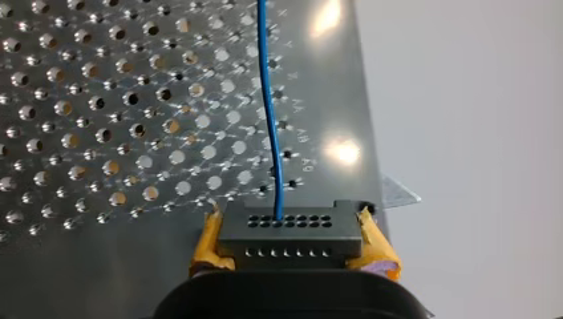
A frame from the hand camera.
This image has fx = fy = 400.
How far do you reckon the spot at pixel (195,190) is from the spot at pixel (518,77) (centimetres)?
Answer: approx 26.4 cm
checking depth order, the spot at pixel (96,150) or the spot at pixel (518,77) nearer the camera?
Answer: Should be the spot at pixel (96,150).
The spot at pixel (195,190) is how far from the camera (centimetres)?
Answer: 25.6 cm from the camera.
At what distance from the camera does the spot at pixel (41,25) appear (centimetres)?
Answer: Approximately 23.7 cm.
